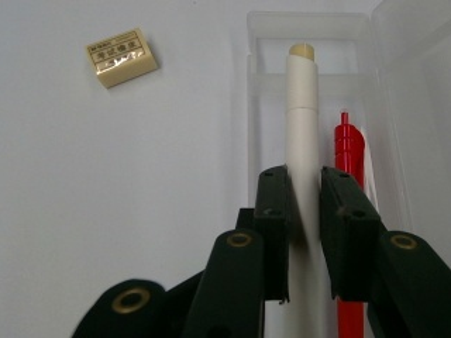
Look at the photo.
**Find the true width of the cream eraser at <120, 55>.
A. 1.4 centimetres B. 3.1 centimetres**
B.

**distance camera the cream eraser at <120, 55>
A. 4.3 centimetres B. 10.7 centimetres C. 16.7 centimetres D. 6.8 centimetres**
C.

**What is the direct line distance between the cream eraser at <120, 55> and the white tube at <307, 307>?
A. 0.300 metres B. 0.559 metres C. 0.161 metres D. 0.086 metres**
C.

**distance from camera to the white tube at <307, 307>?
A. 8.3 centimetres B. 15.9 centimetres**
A.

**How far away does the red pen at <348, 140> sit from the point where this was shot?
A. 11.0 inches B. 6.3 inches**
B.

